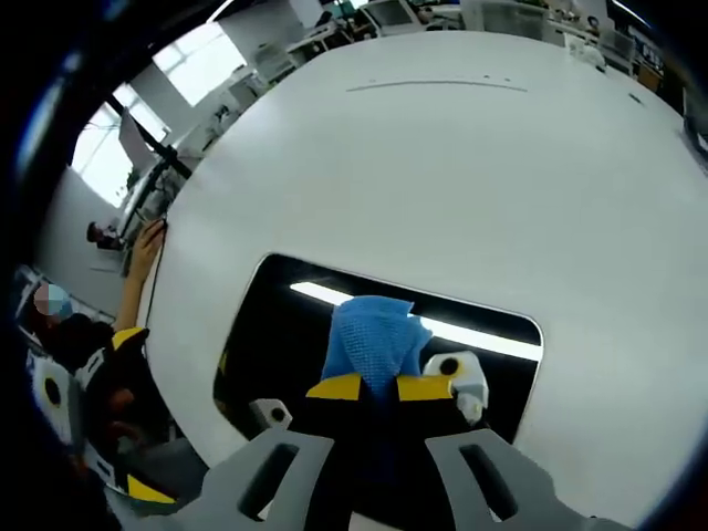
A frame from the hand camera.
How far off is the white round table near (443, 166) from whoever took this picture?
Looks like 18.2 cm.
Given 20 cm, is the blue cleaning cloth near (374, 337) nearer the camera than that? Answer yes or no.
Yes
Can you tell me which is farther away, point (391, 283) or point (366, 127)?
My answer is point (366, 127).
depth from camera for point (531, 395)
9.7 cm, roughly.
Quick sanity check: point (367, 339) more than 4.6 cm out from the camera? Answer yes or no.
Yes
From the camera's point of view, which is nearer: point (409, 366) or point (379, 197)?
Point (409, 366) sits closer.
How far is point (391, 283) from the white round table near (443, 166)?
Around 11.6 cm, point to point.
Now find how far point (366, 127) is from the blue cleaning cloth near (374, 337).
Around 24.6 cm, point to point.
